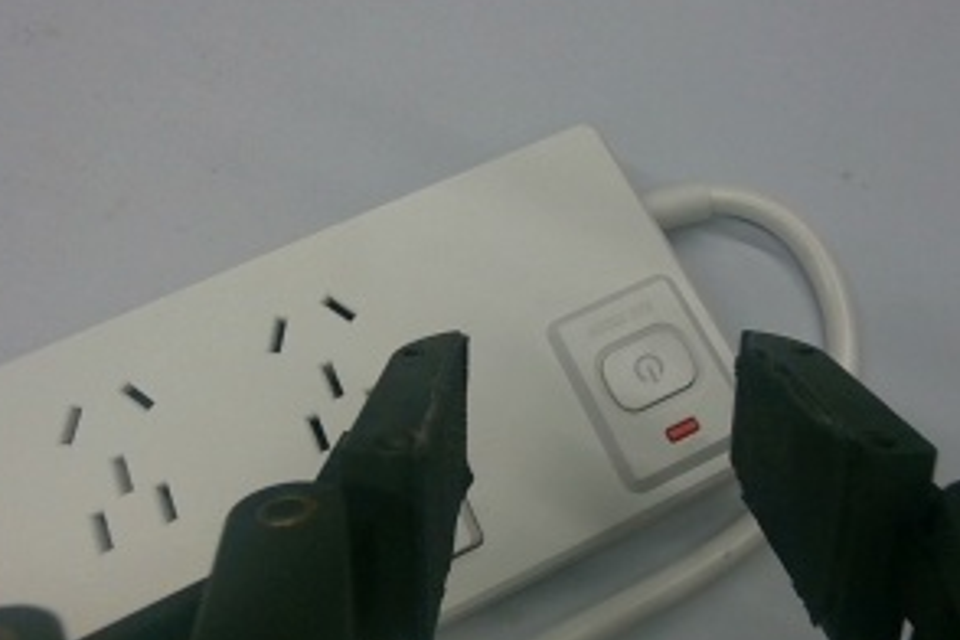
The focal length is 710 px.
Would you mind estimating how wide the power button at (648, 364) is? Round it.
It's about 2 centimetres across.
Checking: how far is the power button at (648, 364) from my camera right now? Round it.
Depth: 14 centimetres.
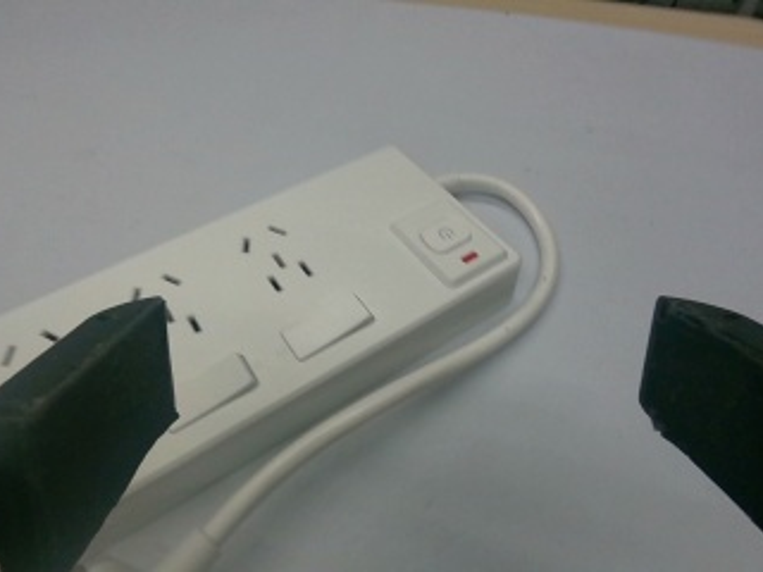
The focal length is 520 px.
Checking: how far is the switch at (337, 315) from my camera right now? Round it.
Depth: 18 centimetres.
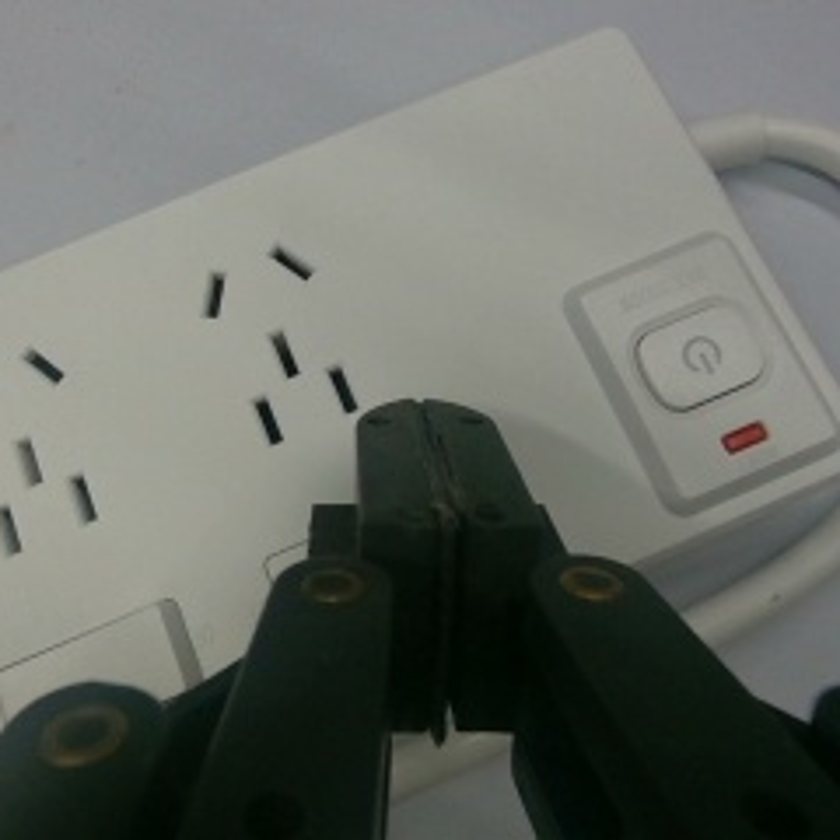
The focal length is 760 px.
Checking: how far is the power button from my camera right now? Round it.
Depth: 11 centimetres.
